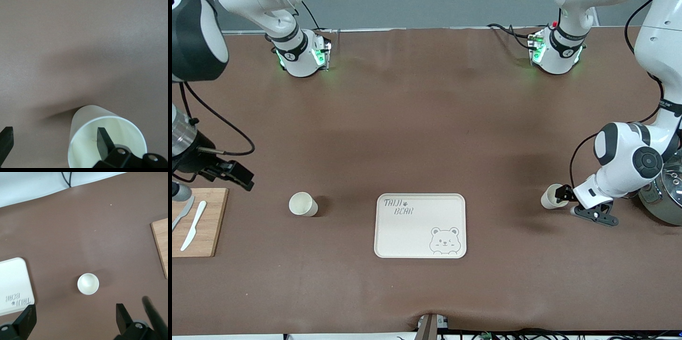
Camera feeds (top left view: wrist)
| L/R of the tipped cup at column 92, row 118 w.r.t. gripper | right |
